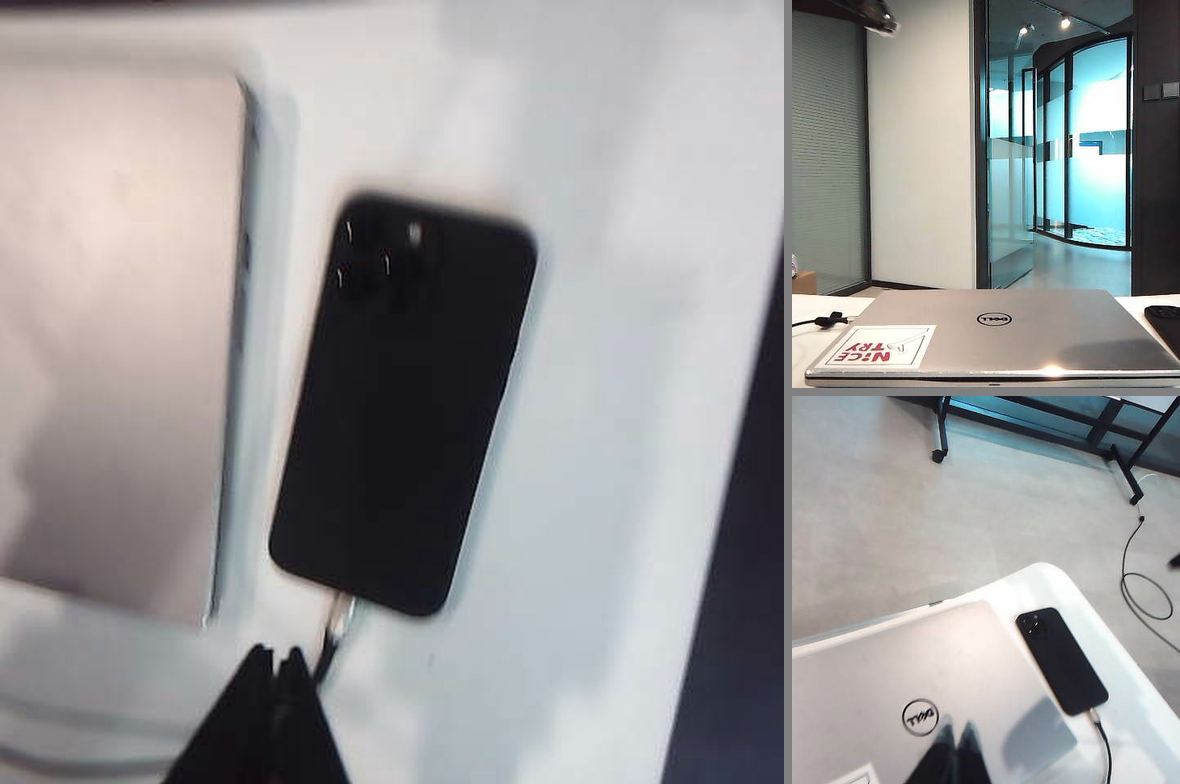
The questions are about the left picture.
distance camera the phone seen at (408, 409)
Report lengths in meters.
0.297 meters
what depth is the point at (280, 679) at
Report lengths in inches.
3.9 inches
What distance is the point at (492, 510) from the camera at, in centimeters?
30.5 centimeters
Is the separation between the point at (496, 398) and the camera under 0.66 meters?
Yes
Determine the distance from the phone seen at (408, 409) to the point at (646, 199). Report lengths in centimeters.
11.6 centimeters
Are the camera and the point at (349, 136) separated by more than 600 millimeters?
No
